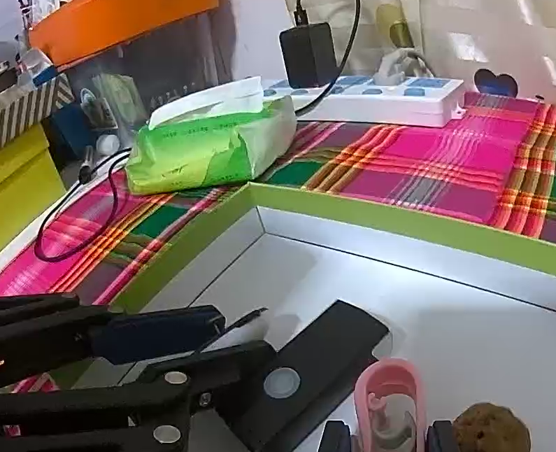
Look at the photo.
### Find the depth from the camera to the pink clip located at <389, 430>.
11cm

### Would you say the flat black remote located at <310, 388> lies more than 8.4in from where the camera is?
no

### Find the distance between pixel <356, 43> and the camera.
47cm

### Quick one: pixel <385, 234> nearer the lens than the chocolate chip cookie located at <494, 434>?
no

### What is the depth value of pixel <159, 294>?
21cm

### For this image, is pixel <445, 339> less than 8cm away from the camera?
no

